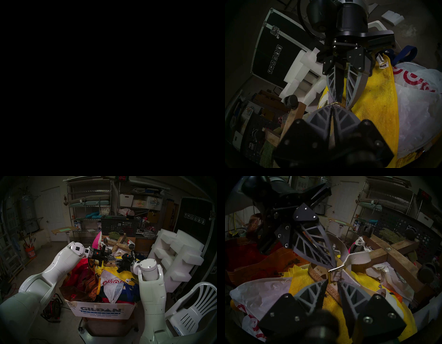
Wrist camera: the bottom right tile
Operator: Okay, how far behind point 368,302 does the yellow towel @ 302,281 sit?
a) 15.0 centimeters
b) 10.0 centimeters
c) 33.7 centimeters
d) 22.5 centimeters
Robot: b) 10.0 centimeters
Operator: Okay, how far behind the shoe @ 319,277 does point 334,184 sit?
a) 255.3 centimeters
b) 155.7 centimeters
Robot: a) 255.3 centimeters
Operator: Okay, how far behind point 362,227 does point 332,182 sit?
a) 13.2 centimeters
b) 57.4 centimeters
c) 27.6 centimeters
Robot: b) 57.4 centimeters
Operator: Okay, how far behind point 295,247 does point 379,188 sit?
a) 106.4 centimeters
b) 154.5 centimeters
Robot: b) 154.5 centimeters
Operator: If I'm looking through this camera, how far away is point 266,245?
a) 11.5 centimeters
b) 6.6 centimeters
Robot: a) 11.5 centimeters
Operator: Length of the straight line joining the yellow towel @ 302,281 and the shoe @ 319,277?
a) 1.1 centimeters
b) 3.4 centimeters
c) 6.2 centimeters
d) 1.9 centimeters
Robot: b) 3.4 centimeters
Operator: Point 368,302 is how far from point 266,245?
a) 5.4 centimeters
b) 15.2 centimeters
c) 10.8 centimeters
d) 7.6 centimeters
Robot: b) 15.2 centimeters
